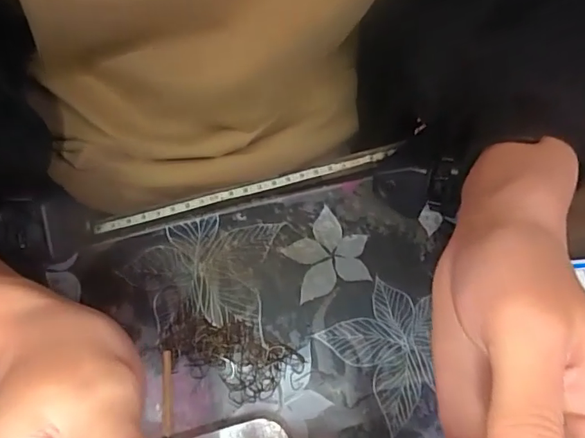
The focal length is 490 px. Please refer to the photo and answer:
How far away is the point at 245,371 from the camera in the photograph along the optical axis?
10.80 inches

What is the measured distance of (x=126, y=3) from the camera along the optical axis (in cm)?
29.1

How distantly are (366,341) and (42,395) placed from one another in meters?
0.192

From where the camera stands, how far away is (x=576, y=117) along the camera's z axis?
0.842 ft

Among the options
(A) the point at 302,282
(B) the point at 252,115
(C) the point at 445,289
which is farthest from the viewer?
(B) the point at 252,115

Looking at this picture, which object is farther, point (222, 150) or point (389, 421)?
point (222, 150)

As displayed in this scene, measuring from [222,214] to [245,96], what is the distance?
4.89 inches

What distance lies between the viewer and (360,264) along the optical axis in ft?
1.005

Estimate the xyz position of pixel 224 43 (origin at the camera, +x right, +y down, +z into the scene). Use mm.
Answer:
(-48, -121, 340)

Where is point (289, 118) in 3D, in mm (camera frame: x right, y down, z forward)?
(-3, -88, 434)

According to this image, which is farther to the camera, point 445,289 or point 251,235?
point 251,235

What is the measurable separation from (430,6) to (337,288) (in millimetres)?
188

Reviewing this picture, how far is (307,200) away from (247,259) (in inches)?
2.27

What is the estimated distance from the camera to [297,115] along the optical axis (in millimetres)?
433

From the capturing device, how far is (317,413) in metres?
0.267

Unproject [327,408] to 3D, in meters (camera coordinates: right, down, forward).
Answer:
(0.019, 0.106, 0.268)

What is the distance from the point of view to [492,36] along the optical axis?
0.286 meters

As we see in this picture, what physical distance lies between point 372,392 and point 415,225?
0.110 metres

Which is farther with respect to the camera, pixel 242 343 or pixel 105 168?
pixel 105 168

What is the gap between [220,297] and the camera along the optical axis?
0.294 metres

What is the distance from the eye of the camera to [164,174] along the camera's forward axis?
45.3 cm

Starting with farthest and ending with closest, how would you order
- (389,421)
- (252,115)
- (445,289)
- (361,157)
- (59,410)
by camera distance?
1. (252,115)
2. (361,157)
3. (389,421)
4. (445,289)
5. (59,410)

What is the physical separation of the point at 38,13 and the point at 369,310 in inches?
10.56
